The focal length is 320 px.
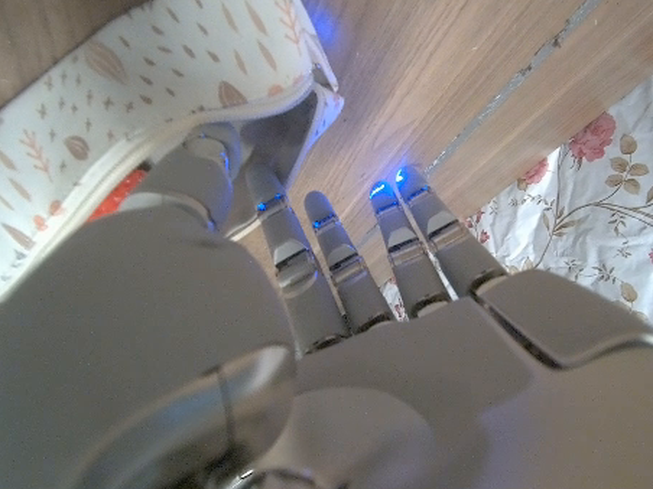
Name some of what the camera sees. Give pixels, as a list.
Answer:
- red strip [120,195]

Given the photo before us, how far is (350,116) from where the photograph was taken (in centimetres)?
20.8

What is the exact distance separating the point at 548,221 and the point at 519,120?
0.234 meters

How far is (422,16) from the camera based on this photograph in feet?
0.536

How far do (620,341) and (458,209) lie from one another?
0.481 meters

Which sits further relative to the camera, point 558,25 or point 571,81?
point 571,81

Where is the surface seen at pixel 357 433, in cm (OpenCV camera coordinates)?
(0.5, 2.9, 5.4)

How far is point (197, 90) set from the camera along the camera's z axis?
0.357ft

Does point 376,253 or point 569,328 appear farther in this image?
point 376,253

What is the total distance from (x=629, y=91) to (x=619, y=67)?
0.109 meters

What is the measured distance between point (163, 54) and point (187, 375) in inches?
3.98

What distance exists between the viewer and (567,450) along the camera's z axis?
0.148 feet

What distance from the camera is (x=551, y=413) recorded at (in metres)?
0.049

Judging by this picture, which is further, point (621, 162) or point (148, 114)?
point (621, 162)

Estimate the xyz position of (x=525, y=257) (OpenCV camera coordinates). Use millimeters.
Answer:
(338, 20, 508)

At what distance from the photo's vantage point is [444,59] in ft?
0.641

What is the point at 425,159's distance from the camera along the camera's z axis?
0.301m

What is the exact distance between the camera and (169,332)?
49 mm
